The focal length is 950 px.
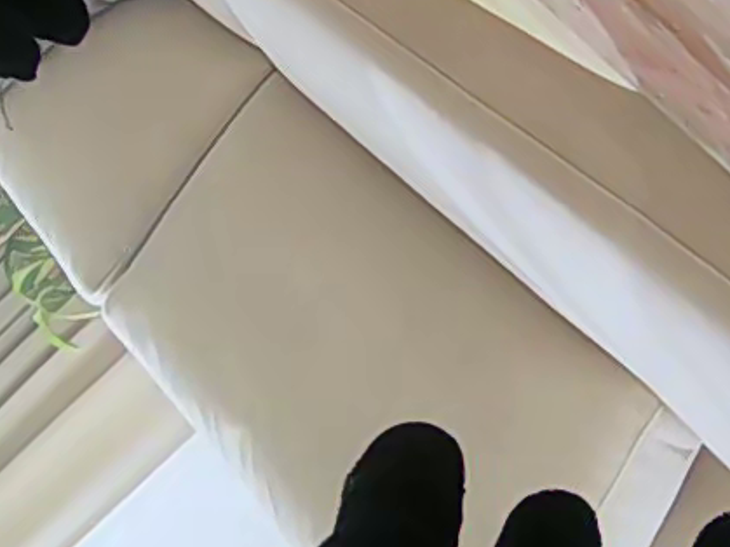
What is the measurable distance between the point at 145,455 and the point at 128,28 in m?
0.35

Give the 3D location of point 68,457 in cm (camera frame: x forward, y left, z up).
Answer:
(68.7, 20.4, -12.9)

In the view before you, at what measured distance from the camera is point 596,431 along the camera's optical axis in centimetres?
54.4

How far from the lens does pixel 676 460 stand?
523 millimetres

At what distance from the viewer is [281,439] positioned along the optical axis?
2.011 ft

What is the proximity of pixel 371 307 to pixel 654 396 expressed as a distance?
0.631 ft

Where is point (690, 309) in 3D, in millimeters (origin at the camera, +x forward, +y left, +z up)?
(528, -188, -20)

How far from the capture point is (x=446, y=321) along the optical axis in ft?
1.98

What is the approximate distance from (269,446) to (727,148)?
33.2cm

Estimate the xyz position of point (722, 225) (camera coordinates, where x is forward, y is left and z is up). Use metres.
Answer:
(0.538, -0.210, 0.028)

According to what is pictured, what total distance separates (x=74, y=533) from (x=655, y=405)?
15.80 inches

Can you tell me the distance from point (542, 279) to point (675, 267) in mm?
80

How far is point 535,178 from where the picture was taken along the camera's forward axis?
1.932 ft

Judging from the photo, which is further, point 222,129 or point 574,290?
point 222,129

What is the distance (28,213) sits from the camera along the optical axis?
29.19 inches

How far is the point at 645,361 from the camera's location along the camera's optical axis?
53.1 cm

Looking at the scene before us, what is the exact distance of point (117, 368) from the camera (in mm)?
698

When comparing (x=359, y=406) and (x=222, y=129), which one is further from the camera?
(x=222, y=129)

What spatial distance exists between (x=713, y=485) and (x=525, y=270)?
0.17m

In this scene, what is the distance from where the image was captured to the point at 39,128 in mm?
790
